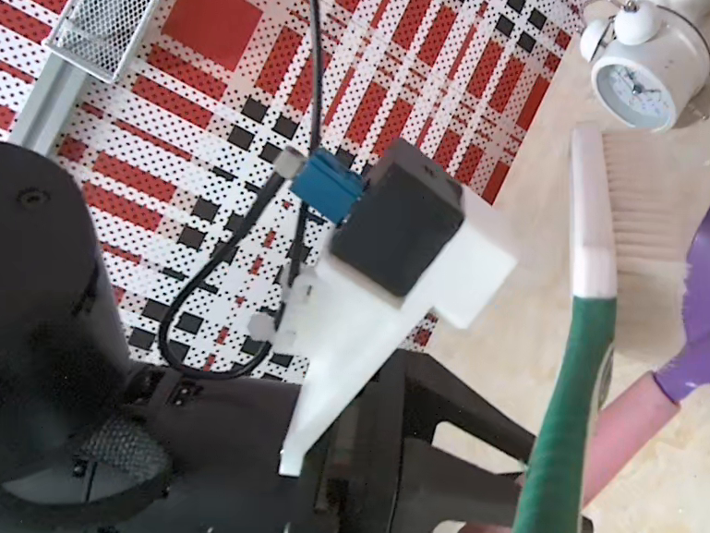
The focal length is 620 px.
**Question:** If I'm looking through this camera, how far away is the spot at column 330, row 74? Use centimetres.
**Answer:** 70.3cm

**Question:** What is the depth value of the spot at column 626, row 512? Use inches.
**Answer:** 14.1in

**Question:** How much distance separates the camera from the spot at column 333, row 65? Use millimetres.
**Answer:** 701mm

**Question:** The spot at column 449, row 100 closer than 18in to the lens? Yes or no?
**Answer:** no

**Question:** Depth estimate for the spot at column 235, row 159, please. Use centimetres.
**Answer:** 70.5cm

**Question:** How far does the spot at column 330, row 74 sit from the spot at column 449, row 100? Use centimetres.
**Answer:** 13.8cm

